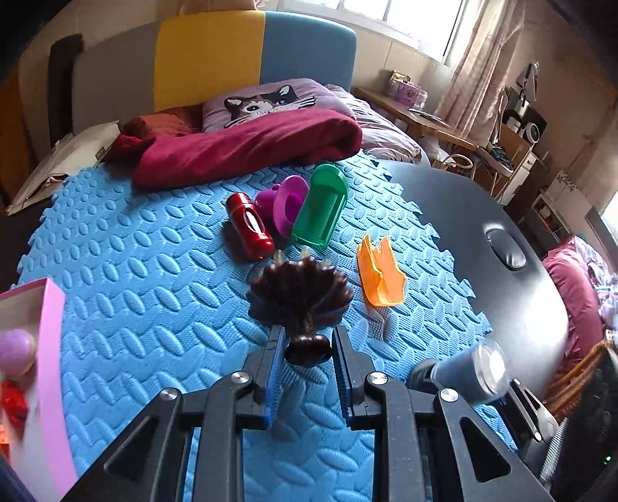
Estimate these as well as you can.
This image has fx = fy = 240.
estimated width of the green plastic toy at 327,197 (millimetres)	34
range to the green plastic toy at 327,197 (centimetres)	20
